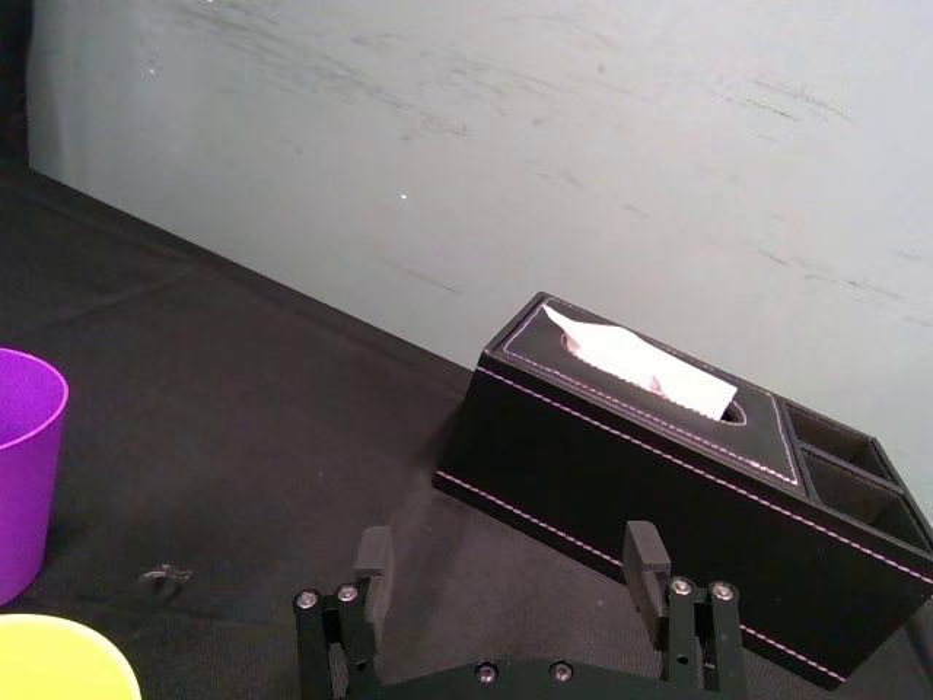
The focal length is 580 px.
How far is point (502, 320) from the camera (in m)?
0.733
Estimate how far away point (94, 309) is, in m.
0.385
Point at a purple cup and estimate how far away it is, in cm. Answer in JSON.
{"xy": [22, 465], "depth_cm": 18.0}
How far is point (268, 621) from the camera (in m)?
0.238
